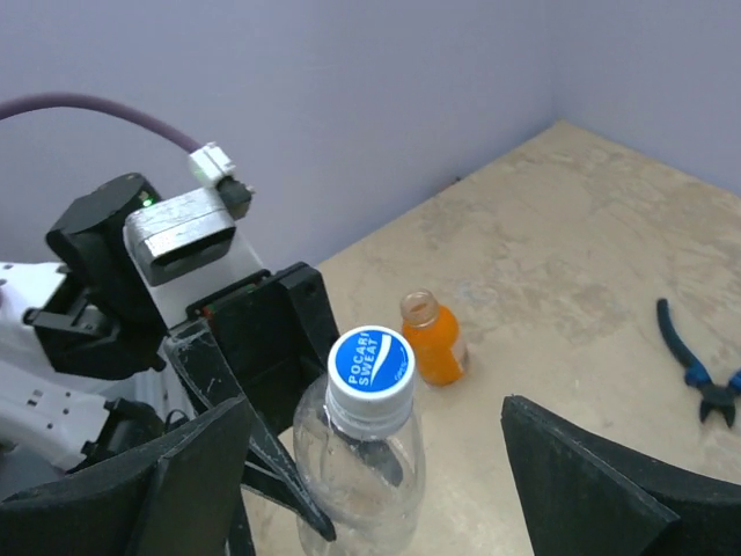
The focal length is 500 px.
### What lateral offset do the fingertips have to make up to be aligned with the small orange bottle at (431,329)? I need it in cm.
Just about 5.6 cm to the right.

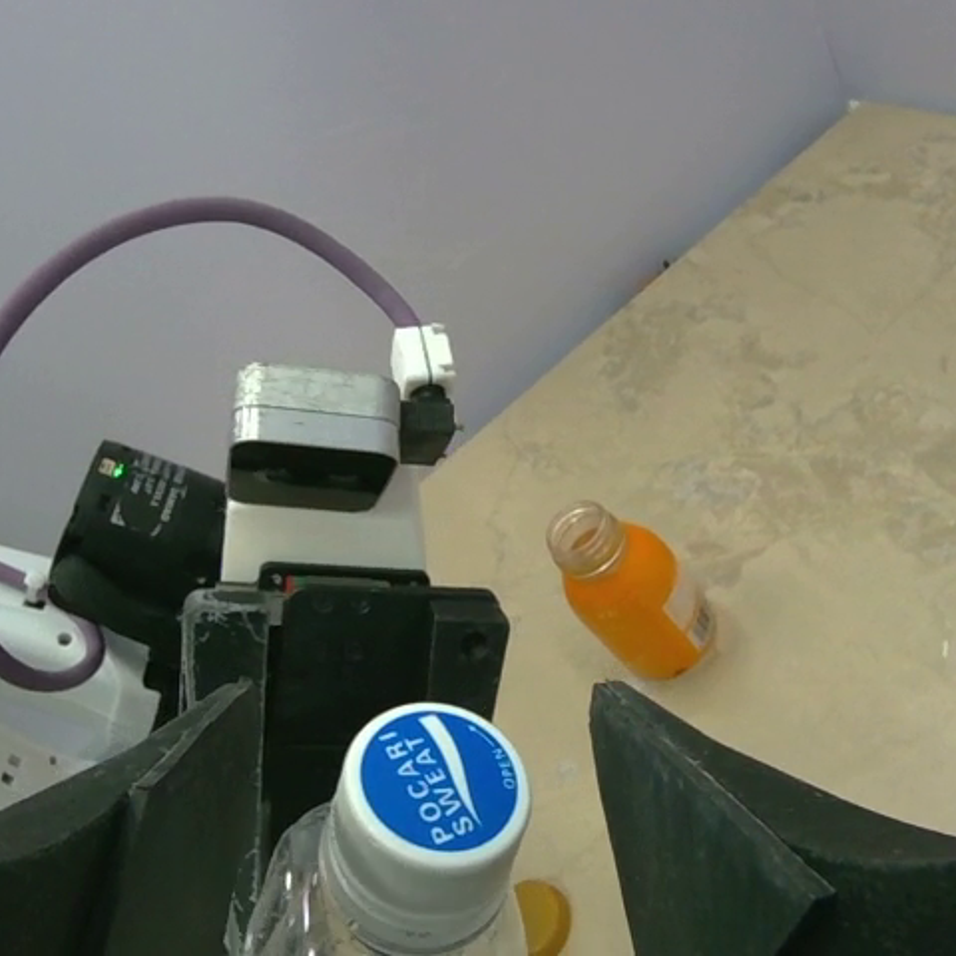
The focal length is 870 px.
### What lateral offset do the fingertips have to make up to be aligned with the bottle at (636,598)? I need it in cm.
Just about 11.1 cm to the right.

